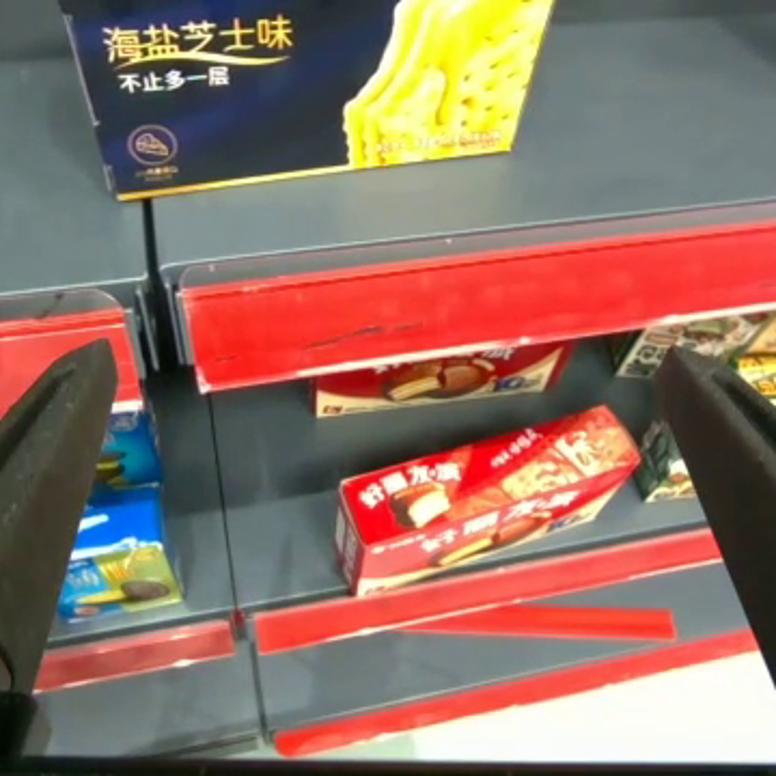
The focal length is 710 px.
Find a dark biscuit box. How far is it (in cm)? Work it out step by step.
Location: (300, 87)
Edges: (87, 100), (524, 100)
Size in pixels = 524 − 87 = 437 px
Real size ≈ 15.1 cm
Depth = focal length × real size ÷ size in pixels = 710 × 15.1 ÷ 437 = 24.5 cm
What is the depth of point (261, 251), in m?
0.241
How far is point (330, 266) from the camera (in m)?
0.246
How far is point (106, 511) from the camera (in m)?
0.468
